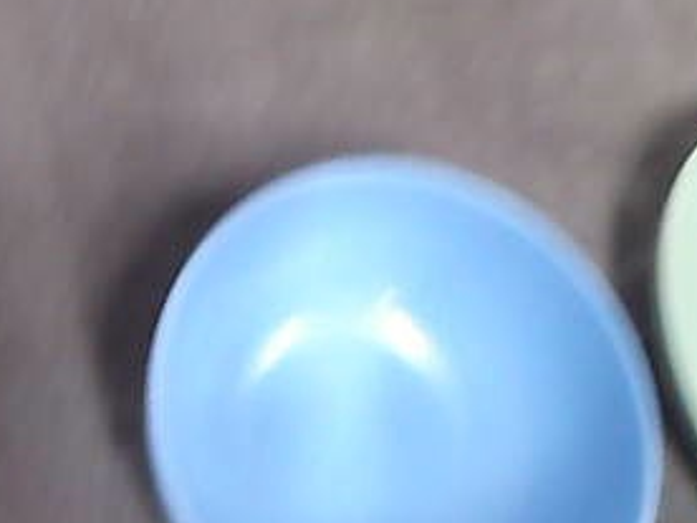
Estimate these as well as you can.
### Camera-to-spot at (281, 87) range? No need to be exact.
The camera is 37 centimetres from the spot at (281, 87).

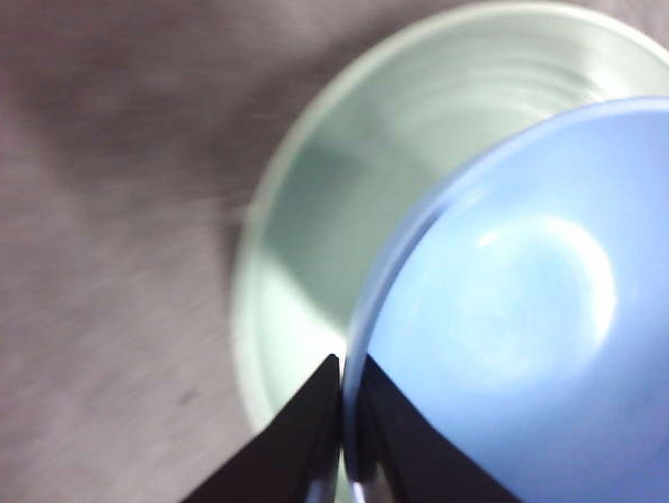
### Camera-to-spot at (416, 362) range? No need to be exact.
The camera is 16 centimetres from the spot at (416, 362).

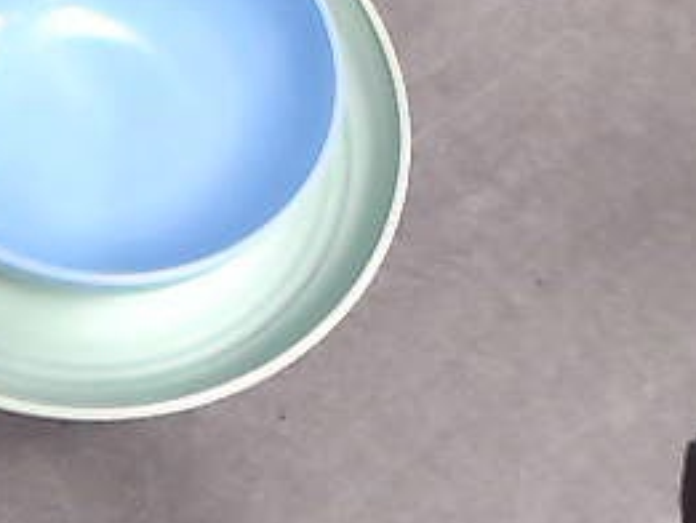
### Camera-to-spot at (22, 190) range? No need to be exact.
The camera is 36 centimetres from the spot at (22, 190).

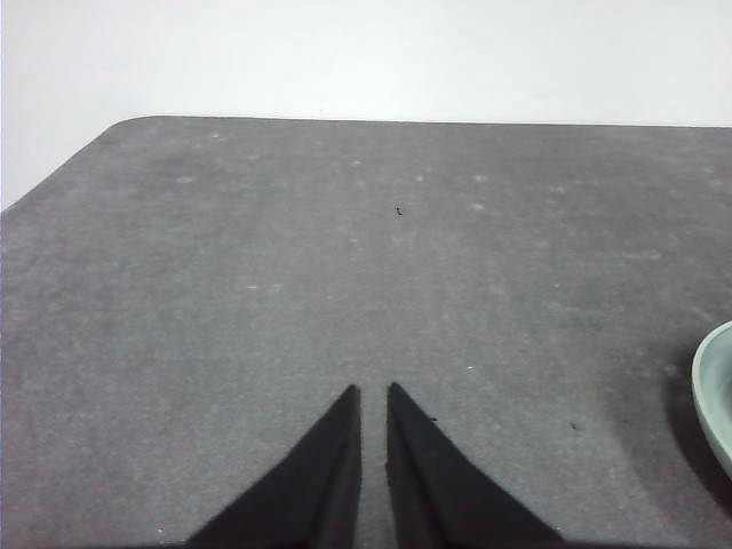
### Camera-to-spot at (337, 337) range? No need to be exact.
The camera is 32 centimetres from the spot at (337, 337).

